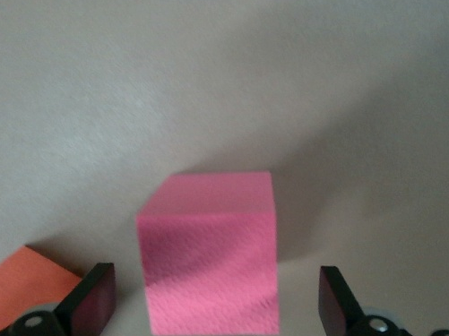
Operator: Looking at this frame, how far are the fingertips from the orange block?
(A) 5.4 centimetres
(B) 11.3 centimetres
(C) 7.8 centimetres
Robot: (B)
